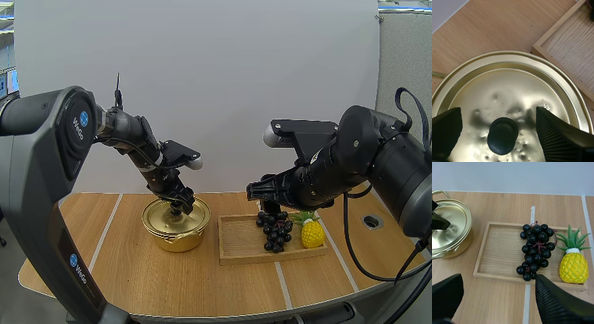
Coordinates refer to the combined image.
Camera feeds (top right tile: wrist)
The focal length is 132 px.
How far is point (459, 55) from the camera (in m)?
0.222
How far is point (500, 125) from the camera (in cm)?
10.7
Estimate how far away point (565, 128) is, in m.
0.074
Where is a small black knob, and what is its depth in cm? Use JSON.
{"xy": [502, 135], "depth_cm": 10.3}
